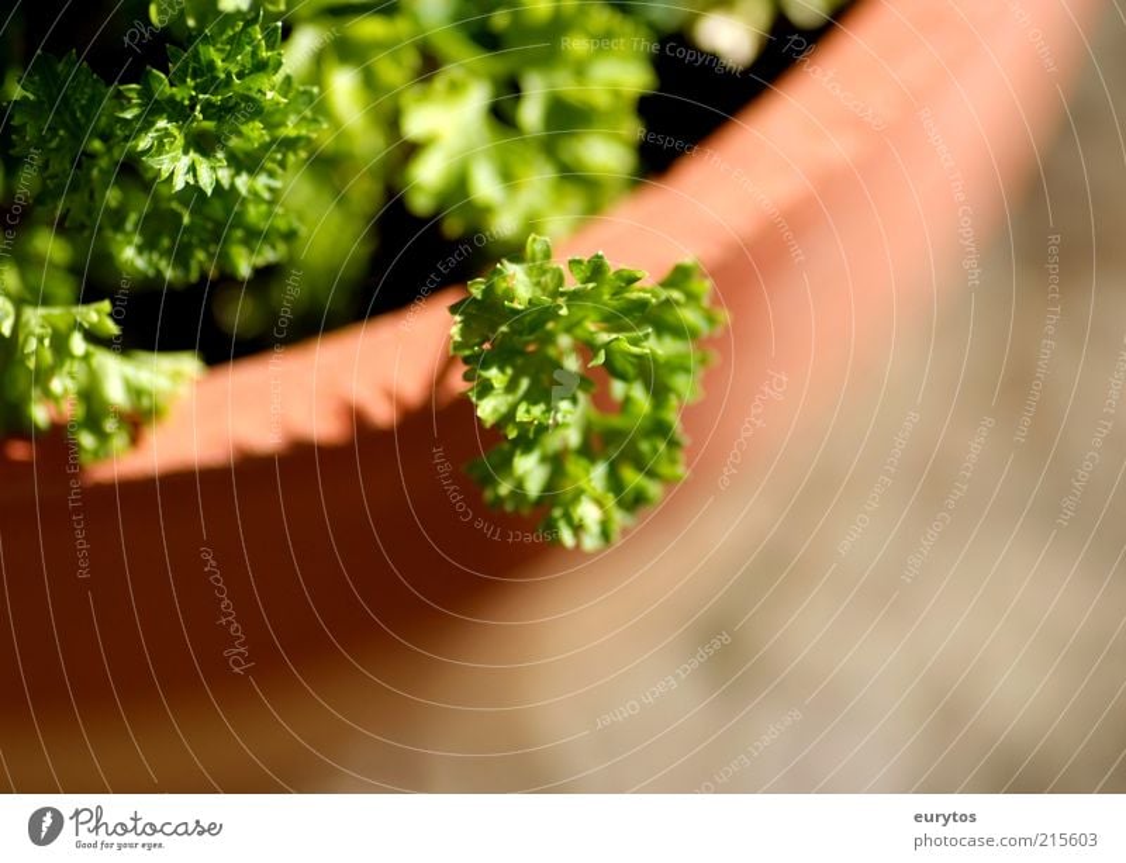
Any idea how wide the parsley sprig seen at (562, 396) is? In centimeters, please. Roughly is fine.
Answer:
About 4 cm across.
Need depth of the parsley sprig seen at (562, 396) from the camera. In centimeters, please. Roughly is fine.
Answer:
Maybe 24 cm.
